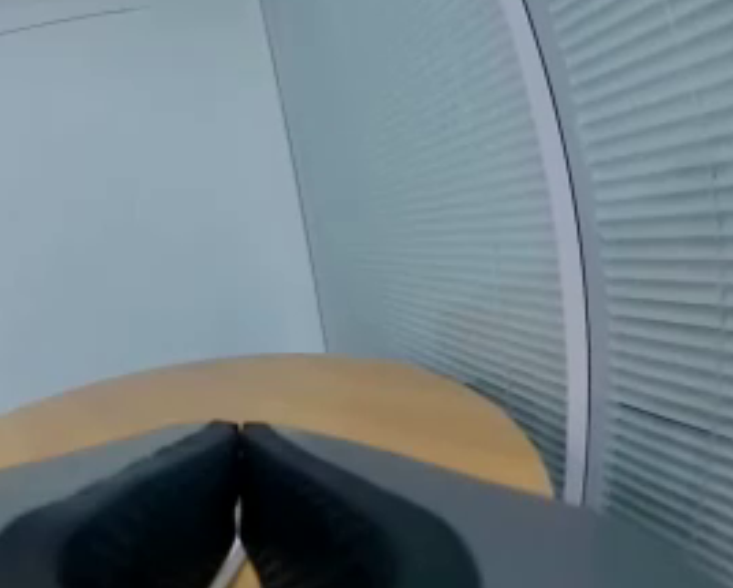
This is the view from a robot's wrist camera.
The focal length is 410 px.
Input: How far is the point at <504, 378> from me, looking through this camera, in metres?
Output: 0.723 m.
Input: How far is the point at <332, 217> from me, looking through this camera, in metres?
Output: 1.249 m.
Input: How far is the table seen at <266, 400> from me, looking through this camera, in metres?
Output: 0.761 m.
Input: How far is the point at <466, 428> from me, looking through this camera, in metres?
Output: 0.602 m.
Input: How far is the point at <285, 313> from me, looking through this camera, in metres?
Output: 1.666 m.
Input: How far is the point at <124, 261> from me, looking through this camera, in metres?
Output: 1.461 m.
